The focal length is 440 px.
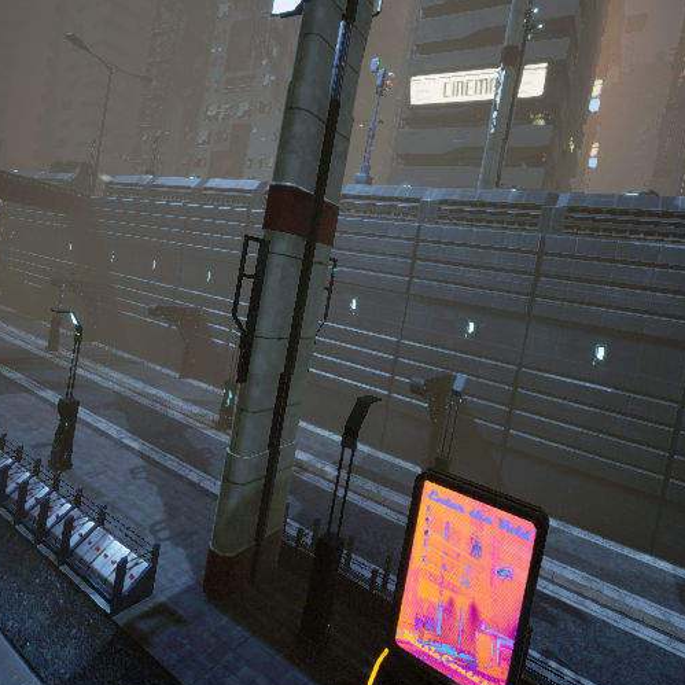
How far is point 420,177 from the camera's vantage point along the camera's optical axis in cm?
3391

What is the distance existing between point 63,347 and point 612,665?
118ft

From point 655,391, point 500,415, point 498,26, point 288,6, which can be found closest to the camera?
point 288,6

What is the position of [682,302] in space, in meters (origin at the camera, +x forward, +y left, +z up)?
(16.16, -13.00, 1.55)

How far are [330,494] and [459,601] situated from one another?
6344mm

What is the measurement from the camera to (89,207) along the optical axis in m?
37.9

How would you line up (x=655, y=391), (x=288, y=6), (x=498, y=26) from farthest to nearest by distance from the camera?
(x=498, y=26)
(x=655, y=391)
(x=288, y=6)

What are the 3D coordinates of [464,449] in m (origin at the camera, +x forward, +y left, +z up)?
(21.09, -5.82, -4.98)

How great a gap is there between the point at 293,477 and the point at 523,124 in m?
29.3

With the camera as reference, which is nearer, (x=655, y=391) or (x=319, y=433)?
(x=655, y=391)

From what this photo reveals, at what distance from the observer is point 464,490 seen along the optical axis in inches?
323

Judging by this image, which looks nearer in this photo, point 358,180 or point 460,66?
point 358,180

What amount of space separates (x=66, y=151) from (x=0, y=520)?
7234 centimetres

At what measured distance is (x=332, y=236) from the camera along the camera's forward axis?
11.7 meters

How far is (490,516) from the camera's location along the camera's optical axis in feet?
59.7

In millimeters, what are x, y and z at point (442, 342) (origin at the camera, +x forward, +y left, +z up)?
(21515, -4964, 72)

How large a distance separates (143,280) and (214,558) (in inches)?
1081

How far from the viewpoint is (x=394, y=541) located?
50.2 ft

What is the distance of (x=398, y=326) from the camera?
2276 cm

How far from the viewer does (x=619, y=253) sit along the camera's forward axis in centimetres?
1718

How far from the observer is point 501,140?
2269 centimetres

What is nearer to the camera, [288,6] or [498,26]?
[288,6]

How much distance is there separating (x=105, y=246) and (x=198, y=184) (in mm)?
11258
